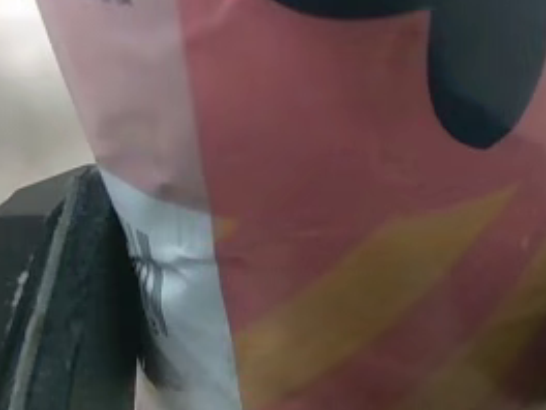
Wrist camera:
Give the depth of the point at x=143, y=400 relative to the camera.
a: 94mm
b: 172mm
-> a
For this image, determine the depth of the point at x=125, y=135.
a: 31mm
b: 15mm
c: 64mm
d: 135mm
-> c
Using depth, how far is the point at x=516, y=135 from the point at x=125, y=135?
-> 30mm
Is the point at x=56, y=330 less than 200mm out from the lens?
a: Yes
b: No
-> a
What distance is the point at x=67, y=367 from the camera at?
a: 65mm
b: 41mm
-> a
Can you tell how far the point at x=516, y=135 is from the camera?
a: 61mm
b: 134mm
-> a
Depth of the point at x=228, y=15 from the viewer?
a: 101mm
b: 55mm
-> b
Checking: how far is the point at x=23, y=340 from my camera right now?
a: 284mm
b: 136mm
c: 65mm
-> c
